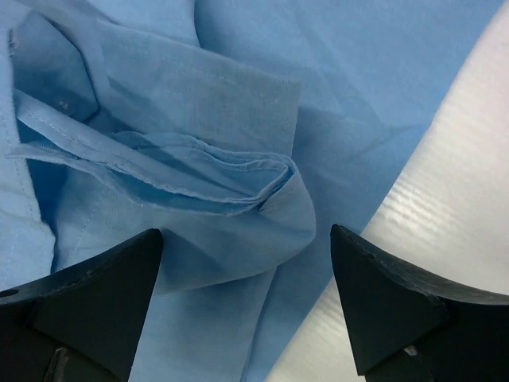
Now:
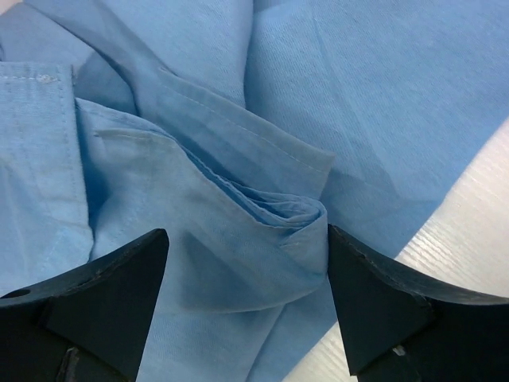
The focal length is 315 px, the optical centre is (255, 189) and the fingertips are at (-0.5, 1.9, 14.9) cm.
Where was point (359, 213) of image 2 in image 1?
[344, 151]
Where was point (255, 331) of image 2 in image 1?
[252, 293]
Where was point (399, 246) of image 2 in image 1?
[391, 178]
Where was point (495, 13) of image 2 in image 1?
out of view
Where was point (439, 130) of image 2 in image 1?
[417, 48]
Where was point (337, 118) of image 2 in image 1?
[306, 52]
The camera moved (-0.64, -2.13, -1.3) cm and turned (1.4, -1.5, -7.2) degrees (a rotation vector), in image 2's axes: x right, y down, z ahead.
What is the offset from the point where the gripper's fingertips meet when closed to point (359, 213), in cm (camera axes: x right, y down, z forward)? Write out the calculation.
Match in image 1: (344, 151)
Lens distortion: small
Corrected for the turn = (344, 151) rotated by (-1.4, 1.5, 7.2) degrees = (356, 171)
Shift in y = 171 - 213 = -42 px
Pixels from centre = 171 - 189 = -18 px
Depth = (focal length × move down - pixels from centre × move ahead) / shift = (315 × (-2.13) - (-18) × (-1.3)) / (-42) = (-670.95 - 23.4) / (-42) = -694.35 / (-42) = 16.5 cm
Right of the camera = (x - centre x) × depth / focal length = (359 - 255) × 16.5 / 315 = 5.4 cm
Down from the camera = (y - centre y) × depth / focal length = (213 - 189) × 16.5 / 315 = 1.3 cm
Offset = (right, down, depth) - fingertips = (5.4, 1.3, 16.5) - (-0.5, 1.9, 14.9) = (5.9, -0.6, 1.6) cm
Would closing now pinch that exact spot? no
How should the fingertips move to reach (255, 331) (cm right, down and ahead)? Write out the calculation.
Match in image 1: (252, 293)
Lens distortion: small
Corrected for the turn = (252, 293) rotated by (-1.4, 1.5, 7.2) degrees = (247, 301)
Shift in y = 301 - 331 = -30 px
Pixels from centre = 301 - 189 = 112 px
Depth = (focal length × move down - pixels from centre × move ahead) / shift = (315 × (-2.13) - 112 × (-1.3)) / (-30) = (-670.95 - (-145.6)) / (-30) = -525.35 / (-30) = 17.5 cm
Right of the camera = (x - centre x) × depth / focal length = (255 - 255) × 17.5 / 315 = 0.0 cm
Down from the camera = (y - centre y) × depth / focal length = (331 - 189) × 17.5 / 315 = 7.9 cm
Offset = (right, down, depth) - fingertips = (0.0, 7.9, 17.5) - (-0.5, 1.9, 14.9) = (0.5, 6.0, 2.6) cm
Would closing now pinch that exact spot? no
